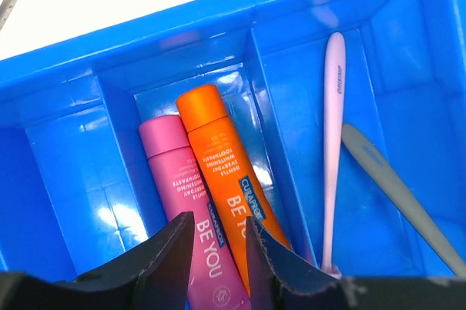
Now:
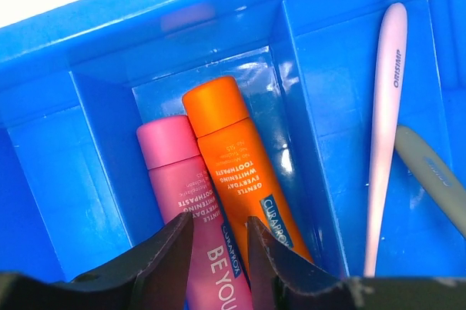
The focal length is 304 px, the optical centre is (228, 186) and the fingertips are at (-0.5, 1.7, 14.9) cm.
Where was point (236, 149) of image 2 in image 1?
[219, 139]
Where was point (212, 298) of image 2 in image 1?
[201, 264]
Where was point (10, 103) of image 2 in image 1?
[32, 106]
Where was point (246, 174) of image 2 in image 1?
[227, 158]
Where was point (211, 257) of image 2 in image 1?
[199, 228]
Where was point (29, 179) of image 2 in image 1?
[43, 172]
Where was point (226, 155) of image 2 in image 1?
[211, 144]
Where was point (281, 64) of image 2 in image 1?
[252, 76]
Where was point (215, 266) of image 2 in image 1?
[203, 236]
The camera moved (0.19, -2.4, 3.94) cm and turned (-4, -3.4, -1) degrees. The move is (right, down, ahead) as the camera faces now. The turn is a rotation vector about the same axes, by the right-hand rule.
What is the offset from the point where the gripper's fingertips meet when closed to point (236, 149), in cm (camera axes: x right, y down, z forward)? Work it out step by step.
Same point in image 1: (219, 139)
Lens distortion: small
With the camera's turn undone = (219, 139) rotated by (4, 3.4, 1) degrees = (238, 117)
Disparity in y = 117 - 149 = -32 px
Pixels from centre = 117 - 186 = -69 px
Depth = (focal length * move down - pixels from centre * move ahead) / disparity = (304 * (-2.4) - (-69) * 3.94) / (-32) = (-729.6 - (-271.86)) / (-32) = -457.74 / (-32) = 14.3 cm
Right of the camera = (x - centre x) * depth / focal length = (236 - 228) * 14.3 / 304 = 0.4 cm
Down from the camera = (y - centre y) * depth / focal length = (149 - 186) * 14.3 / 304 = -1.7 cm
Offset = (right, down, depth) - fingertips = (0.4, -1.7, 14.3) - (-0.5, 1.7, 14.9) = (0.9, -3.4, -0.6) cm
Between the fingers? no
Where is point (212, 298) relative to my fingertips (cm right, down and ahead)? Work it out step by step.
Same point in image 1: (201, 264)
Lens distortion: small
With the camera's turn undone = (201, 264) rotated by (4, 3.4, 1) degrees = (218, 241)
Disparity in y = 241 - 298 = -57 px
Pixels from centre = 241 - 186 = 55 px
Depth = (focal length * move down - pixels from centre * move ahead) / disparity = (304 * (-2.4) - 55 * 3.94) / (-57) = (-729.6 - 216.7) / (-57) = -946.3 / (-57) = 16.6 cm
Right of the camera = (x - centre x) * depth / focal length = (212 - 228) * 16.6 / 304 = -0.9 cm
Down from the camera = (y - centre y) * depth / focal length = (298 - 186) * 16.6 / 304 = 6.1 cm
Offset = (right, down, depth) - fingertips = (-0.9, 6.1, 16.6) - (-0.5, 1.7, 14.9) = (-0.4, 4.4, 1.7) cm
Between the fingers? no
